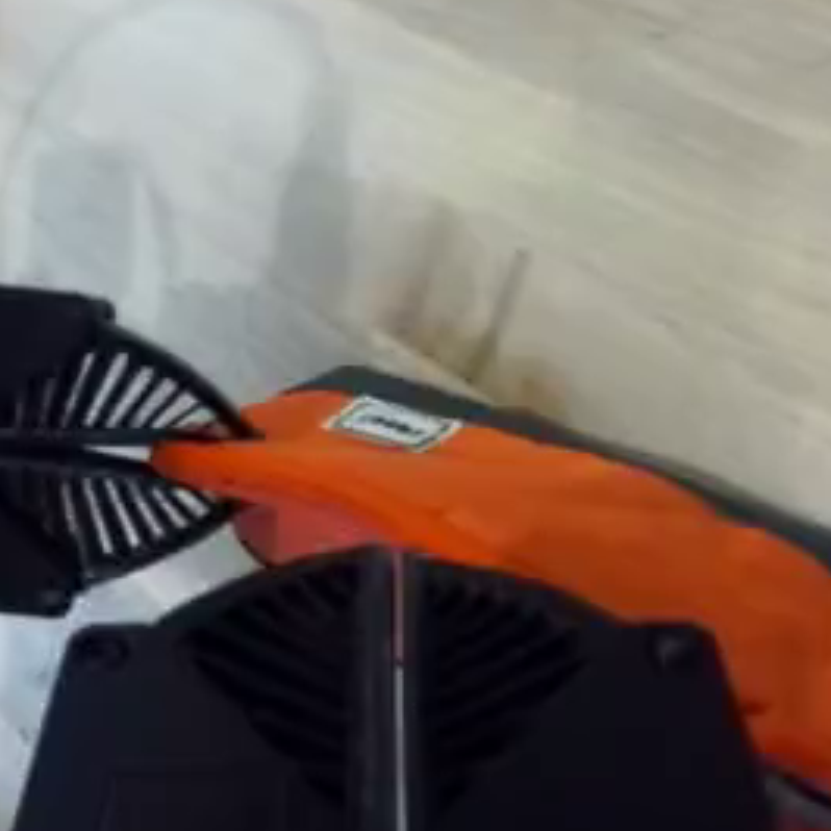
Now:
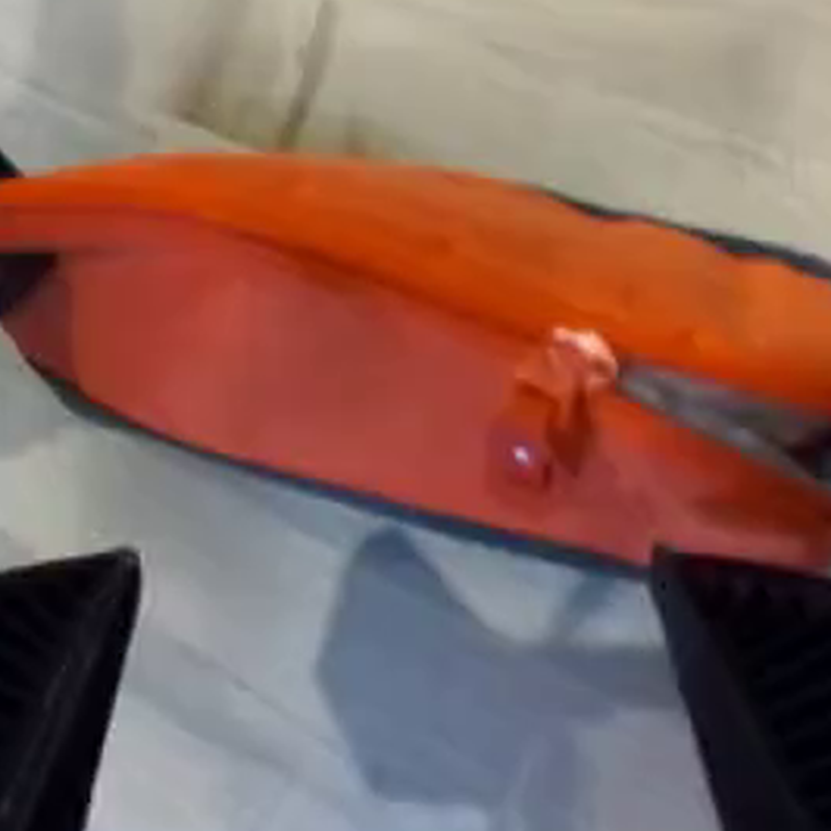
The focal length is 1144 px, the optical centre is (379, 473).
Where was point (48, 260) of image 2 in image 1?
[258, 503]
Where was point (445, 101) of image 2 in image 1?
[614, 361]
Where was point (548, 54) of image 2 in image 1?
[710, 336]
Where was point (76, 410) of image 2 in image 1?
[278, 568]
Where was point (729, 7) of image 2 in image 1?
out of view
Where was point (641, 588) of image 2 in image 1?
out of view
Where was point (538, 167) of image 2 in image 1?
[690, 437]
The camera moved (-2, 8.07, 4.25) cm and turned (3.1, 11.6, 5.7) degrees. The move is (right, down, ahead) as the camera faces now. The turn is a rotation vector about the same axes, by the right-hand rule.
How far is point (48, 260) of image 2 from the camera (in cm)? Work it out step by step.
In image 1: (258, 503)
Lens distortion: small
Corrected for the turn = (258, 503) rotated by (-3.1, -11.6, -5.7) degrees = (22, 592)
Parallax in y = 592 - 260 = 332 px
Pixels from centre = 592 - 473 = 119 px
Depth = (focal length * move down - pixels from centre * move ahead) / parallax = (1144 * 8.07 - 119 * 4.25) / 332 = (9232.08 - 505.75) / 332 = 8726.33 / 332 = 26.3 cm
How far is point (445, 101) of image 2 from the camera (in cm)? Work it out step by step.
In image 1: (614, 361)
Lens distortion: small
Corrected for the turn = (614, 361) rotated by (-3.1, -11.6, -5.7) degrees = (370, 414)
Parallax in y = 414 - 101 = 313 px
Pixels from centre = 414 - 473 = -59 px
Depth = (focal length * move down - pixels from centre * move ahead) / parallax = (1144 * 8.07 - (-59) * 4.25) / 313 = (9232.08 - (-250.75)) / 313 = 9482.83 / 313 = 30.3 cm
